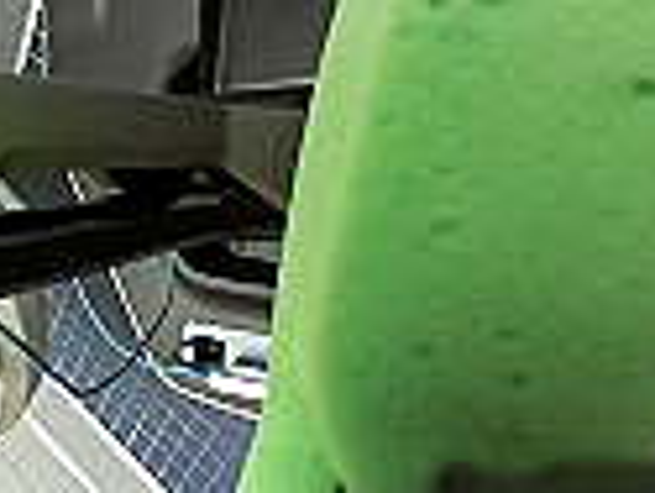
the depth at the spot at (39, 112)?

roughly 145 millimetres

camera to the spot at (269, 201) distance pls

roughly 280 millimetres

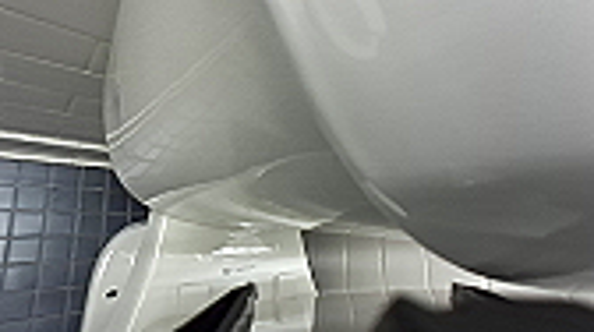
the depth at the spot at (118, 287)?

roughly 675 millimetres

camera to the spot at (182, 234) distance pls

roughly 406 millimetres

